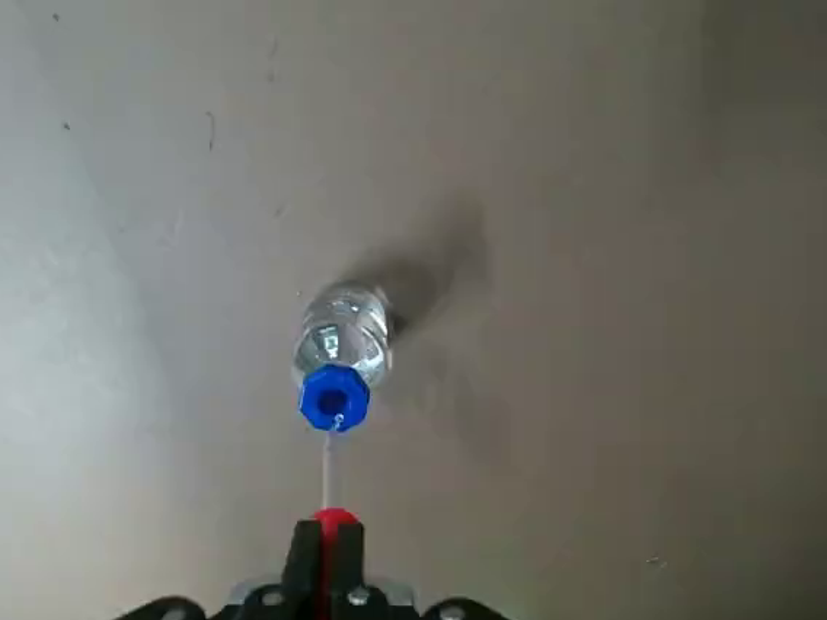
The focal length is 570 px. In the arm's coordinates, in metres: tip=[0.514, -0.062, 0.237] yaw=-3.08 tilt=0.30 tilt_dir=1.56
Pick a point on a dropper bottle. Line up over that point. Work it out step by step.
Dropper bottle: pixel (342, 341)
Spot straight below the gripper: (355, 308)
Error right in the picture ≈ -0.006 m
Error up in the picture ≈ -0.008 m
Picture right, in the arm's axes = (cos(yaw), sin(yaw)) = (cos(-3.08), sin(-3.08)) = (-0.998, -0.062)
Picture up, in the arm's axes = (-sin(yaw), cos(yaw)) = (0.062, -0.998)
Move = error right × picture right + error up × picture up = -0.006 × (-0.998, -0.062) + (-0.008) × (0.062, -0.998) = (0.005, 0.008) m
Target = tip + move = (0.514, -0.062) + (0.005, 0.008) = (0.519, -0.054) m
Length of the move = √(0.005² + 0.008²) = 0.009 m
Already lined up (within 0.02 m)? 0.009 < 0.02, so yes
